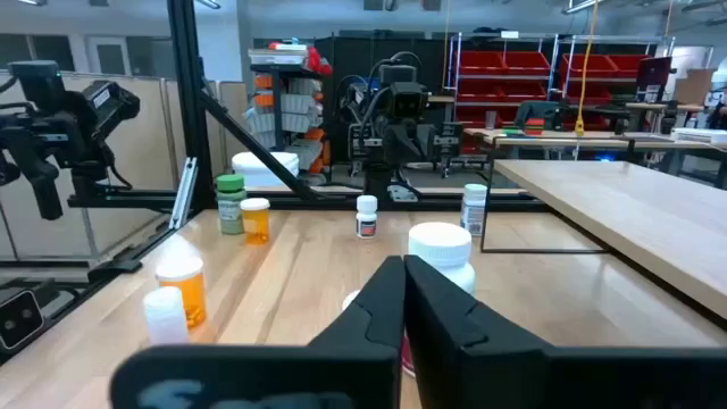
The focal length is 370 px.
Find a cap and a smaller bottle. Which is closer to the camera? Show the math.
Cap: at (440, 242), depth: about 28.5 cm
Smaller bottle: at (367, 203), depth: about 60.0 cm
Compare the depths: 28.5 < 60.0
Answer: cap
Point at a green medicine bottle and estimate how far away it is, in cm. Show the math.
Location: (231, 182)
Edge pixels: (231, 175), (231, 233)
Span in pixels = 233 - 175 = 58 px
Real span: about 9.9 cm
Depth = focal length * real span / span in pixels = 370 * 9.9 / 58 = 63.2 cm
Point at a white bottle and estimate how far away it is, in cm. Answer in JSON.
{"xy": [475, 191], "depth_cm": 61.6}
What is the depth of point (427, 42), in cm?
373.5
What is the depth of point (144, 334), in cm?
37.4
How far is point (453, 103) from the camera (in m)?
3.73
